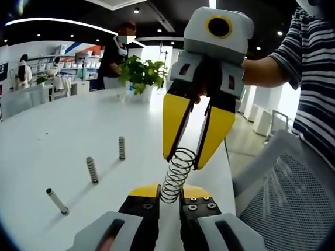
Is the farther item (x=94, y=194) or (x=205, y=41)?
(x=94, y=194)

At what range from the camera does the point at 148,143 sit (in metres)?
0.36

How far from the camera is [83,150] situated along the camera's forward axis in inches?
10.39

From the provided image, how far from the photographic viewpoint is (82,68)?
9.921ft

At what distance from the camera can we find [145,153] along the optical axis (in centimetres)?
30.9

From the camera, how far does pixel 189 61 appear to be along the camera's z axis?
0.401 feet

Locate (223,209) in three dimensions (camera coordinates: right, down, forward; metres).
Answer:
(0.098, 0.151, 0.167)

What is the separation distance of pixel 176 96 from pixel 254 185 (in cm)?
27.0

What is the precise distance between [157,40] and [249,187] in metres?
6.44

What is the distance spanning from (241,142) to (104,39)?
629.3cm

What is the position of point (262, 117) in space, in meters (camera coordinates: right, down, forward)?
(2.940, -0.275, 3.024)

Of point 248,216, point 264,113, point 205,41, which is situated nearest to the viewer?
point 205,41

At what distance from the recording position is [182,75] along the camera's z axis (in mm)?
109

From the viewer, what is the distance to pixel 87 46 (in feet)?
11.85

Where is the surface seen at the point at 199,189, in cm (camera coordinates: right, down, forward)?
(2.5, 5.2, 8.8)

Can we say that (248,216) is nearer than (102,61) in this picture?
Yes

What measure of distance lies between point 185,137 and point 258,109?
4.27 meters

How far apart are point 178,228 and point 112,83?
145.0 cm

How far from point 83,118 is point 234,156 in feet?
7.27

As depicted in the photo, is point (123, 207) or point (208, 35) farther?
point (208, 35)

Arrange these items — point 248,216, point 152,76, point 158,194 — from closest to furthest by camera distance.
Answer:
point 158,194
point 248,216
point 152,76

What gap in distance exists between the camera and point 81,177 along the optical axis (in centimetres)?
18.7

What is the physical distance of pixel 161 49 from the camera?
4.98m
